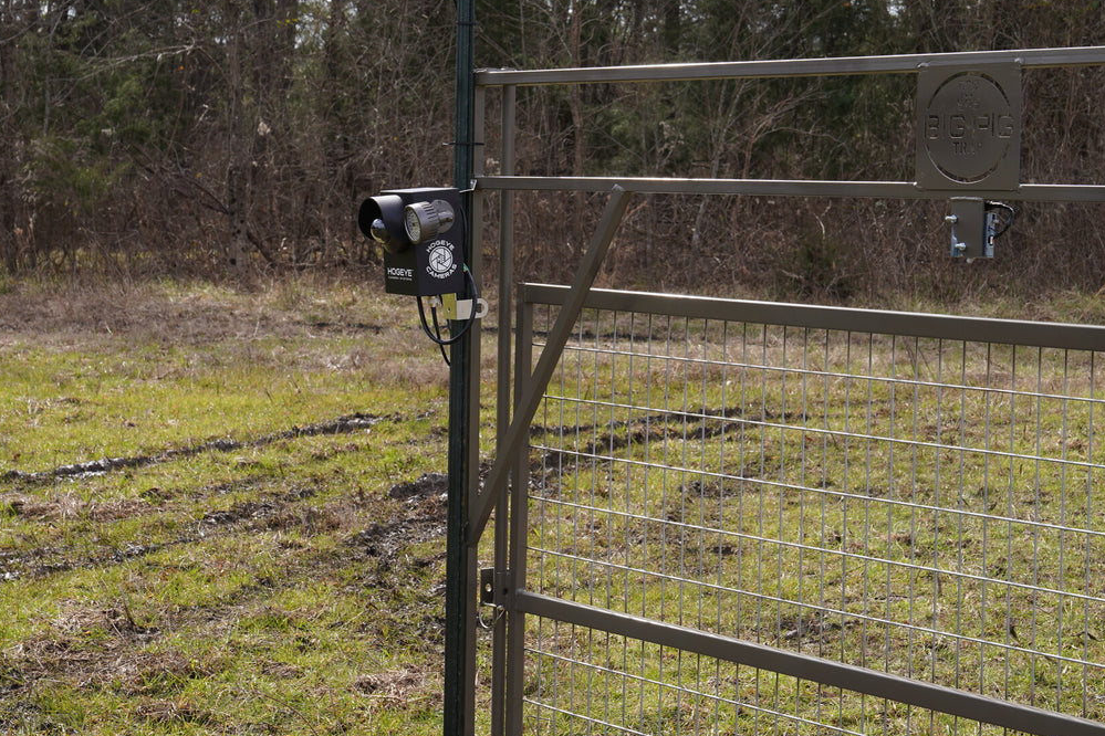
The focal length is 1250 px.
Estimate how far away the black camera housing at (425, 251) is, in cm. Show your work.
Endpoints: (411, 188), (411, 295)
Physical size ≈ 25.2 cm
Size in the image = 295 - 188 = 107 px
Depth = focal length * physical size / size in the image = 1250 * 25.2 / 107 = 294.4 cm
